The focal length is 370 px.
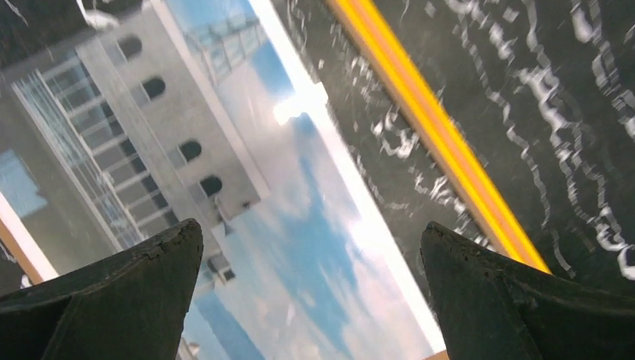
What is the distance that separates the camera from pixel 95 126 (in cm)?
31.5

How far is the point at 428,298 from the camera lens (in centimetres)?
34.8

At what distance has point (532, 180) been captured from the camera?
1.095ft

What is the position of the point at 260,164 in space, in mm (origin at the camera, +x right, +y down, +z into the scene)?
(-50, -13, 322)

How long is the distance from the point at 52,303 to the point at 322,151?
0.264m

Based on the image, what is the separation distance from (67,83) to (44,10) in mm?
60

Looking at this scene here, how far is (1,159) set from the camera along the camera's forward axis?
1.042ft

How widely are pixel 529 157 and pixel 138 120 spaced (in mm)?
346

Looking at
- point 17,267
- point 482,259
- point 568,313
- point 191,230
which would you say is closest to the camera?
point 568,313

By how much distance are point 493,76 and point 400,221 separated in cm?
15.0

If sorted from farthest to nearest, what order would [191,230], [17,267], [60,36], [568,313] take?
[17,267], [60,36], [191,230], [568,313]

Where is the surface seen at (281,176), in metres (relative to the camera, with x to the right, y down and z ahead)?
(-0.031, -0.003, 0.324)

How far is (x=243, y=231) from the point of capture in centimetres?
33.0

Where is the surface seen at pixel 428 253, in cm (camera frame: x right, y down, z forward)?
(4.2, 2.8, 13.9)

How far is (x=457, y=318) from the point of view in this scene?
0.111 meters

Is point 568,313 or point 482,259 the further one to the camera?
point 482,259

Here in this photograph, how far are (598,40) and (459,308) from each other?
12.97 inches

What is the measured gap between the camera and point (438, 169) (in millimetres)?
330

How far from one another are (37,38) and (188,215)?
0.193 meters

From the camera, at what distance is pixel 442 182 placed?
33.2 centimetres

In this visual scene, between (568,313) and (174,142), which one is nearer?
(568,313)

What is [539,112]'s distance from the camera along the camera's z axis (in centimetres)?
32.5

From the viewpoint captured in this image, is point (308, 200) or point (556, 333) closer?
point (556, 333)
